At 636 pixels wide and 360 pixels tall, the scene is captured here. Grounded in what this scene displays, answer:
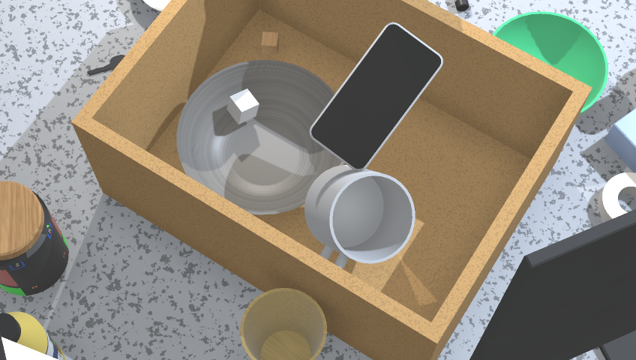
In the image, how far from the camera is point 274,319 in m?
1.082

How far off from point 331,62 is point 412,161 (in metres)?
0.154

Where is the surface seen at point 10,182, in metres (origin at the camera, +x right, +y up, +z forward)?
(-0.300, -0.003, 1.051)

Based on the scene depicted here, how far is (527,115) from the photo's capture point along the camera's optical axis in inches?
44.11

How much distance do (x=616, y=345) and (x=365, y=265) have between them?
0.269 m

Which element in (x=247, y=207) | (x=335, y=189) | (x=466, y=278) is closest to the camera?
(x=466, y=278)

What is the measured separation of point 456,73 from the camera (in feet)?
3.717

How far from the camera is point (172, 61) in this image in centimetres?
112.1

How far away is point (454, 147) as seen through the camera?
3.926 ft

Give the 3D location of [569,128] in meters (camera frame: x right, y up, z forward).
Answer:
(0.247, 0.050, 1.056)

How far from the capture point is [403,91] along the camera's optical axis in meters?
1.054

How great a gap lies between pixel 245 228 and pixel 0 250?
0.241 metres

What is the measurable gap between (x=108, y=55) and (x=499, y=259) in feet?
1.645

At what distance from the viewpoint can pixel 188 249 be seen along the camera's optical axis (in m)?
1.150

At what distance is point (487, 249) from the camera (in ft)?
3.183

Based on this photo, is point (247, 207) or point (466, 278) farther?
point (247, 207)

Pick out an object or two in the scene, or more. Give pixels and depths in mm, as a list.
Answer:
- mug (359,214): 1129 mm
- phone (376,96): 1055 mm

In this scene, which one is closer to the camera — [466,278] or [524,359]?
[524,359]
